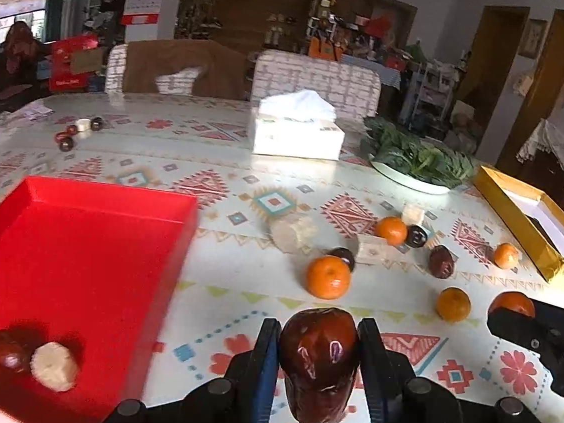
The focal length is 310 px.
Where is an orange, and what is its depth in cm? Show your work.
Location: (327, 279)
Opposite edges: (305, 277), (350, 277)
Apparent span = 350 - 305 = 45 px
Physical span ~ 3.6 cm
Depth = focal length * physical span / apparent span = 310 * 3.6 / 45 = 24.8 cm
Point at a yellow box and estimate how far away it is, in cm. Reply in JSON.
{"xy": [489, 181], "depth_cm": 54.2}
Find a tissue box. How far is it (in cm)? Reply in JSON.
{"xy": [275, 136], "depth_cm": 43.0}
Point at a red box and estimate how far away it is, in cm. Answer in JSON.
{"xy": [75, 263], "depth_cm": 21.0}
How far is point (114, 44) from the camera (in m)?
1.78
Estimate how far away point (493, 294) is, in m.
0.32
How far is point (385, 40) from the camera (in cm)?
262.2
